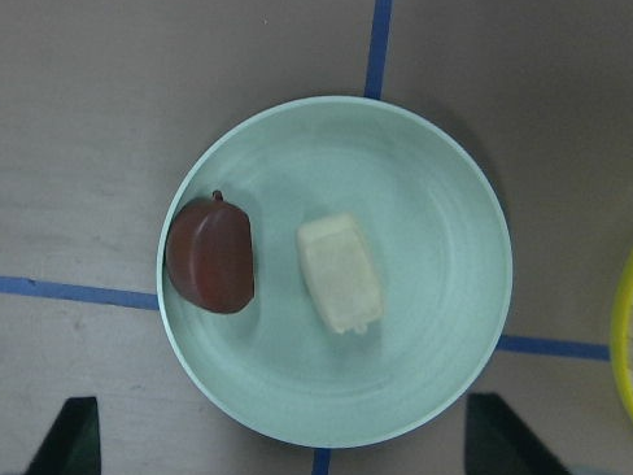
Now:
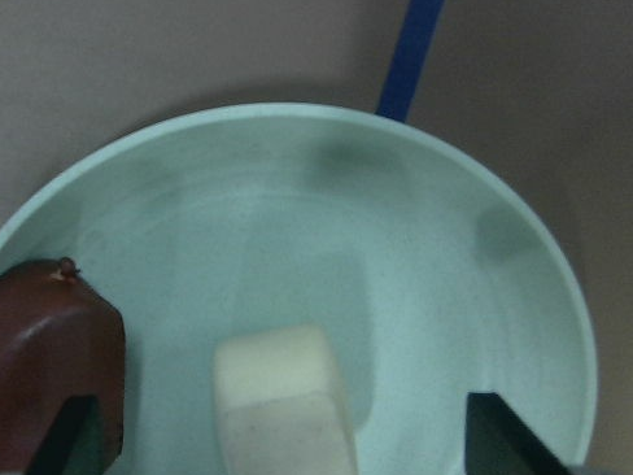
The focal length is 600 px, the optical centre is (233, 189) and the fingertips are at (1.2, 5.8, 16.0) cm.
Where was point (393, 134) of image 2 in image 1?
[368, 105]
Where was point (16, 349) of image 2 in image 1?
[201, 230]
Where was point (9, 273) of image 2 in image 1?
[187, 204]
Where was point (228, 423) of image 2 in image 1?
[307, 252]
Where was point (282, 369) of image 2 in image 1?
[329, 223]
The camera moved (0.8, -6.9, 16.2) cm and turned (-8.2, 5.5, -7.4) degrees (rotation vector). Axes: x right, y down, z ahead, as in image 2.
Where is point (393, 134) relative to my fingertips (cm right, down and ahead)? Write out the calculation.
In image 1: (368, 105)
Lens distortion: small
Without the rotation = (368, 105) rotated by (8.2, -5.5, 7.4) degrees = (327, 32)
Shift in y = 32 − 134 = -102 px
Pixels from centre = 32 − 189 = -157 px
Depth = (focal length × move down − pixels from centre × move ahead) ÷ shift = (600 × (-6.9) − (-157) × 16.2) ÷ (-102) = (-4140 − (-2543.4)) ÷ (-102) = -1596.6 ÷ (-102) = 15.7 cm
Right of the camera = (x − centre x) × depth ÷ focal length = (393 − 233) × 15.7 ÷ 600 = 4.2 cm
Down from the camera = (y − centre y) × depth ÷ focal length = (134 − 189) × 15.7 ÷ 600 = -1.4 cm
Offset = (right, down, depth) − fingertips = (4.2, -1.4, 15.7) − (1.2, 5.8, 16.0) = (3.0, -7.2, -0.3) cm
Is that point where the fingertips would close? no
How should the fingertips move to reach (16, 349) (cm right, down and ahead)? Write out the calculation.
In image 1: (201, 230)
Lens distortion: small
Without the rotation = (201, 230) rotated by (8.2, -5.5, 7.4) degrees = (143, 136)
Shift in y = 136 − 349 = -213 px
Pixels from centre = 136 − 189 = -53 px
Depth = (focal length × move down − pixels from centre × move ahead) ÷ shift = (600 × (-6.9) − (-53) × 16.2) ÷ (-213) = (-4140 − (-858.6)) ÷ (-213) = -3281.4 ÷ (-213) = 15.4 cm
Right of the camera = (x − centre x) × depth ÷ focal length = (16 − 233) × 15.4 ÷ 600 = -5.6 cm
Down from the camera = (y − centre y) × depth ÷ focal length = (349 − 189) × 15.4 ÷ 600 = 4.1 cm
Offset = (right, down, depth) − fingertips = (-5.6, 4.1, 15.4) − (1.2, 5.8, 16.0) = (-6.8, -1.7, -0.6) cm
Is that point where the fingertips would close? no
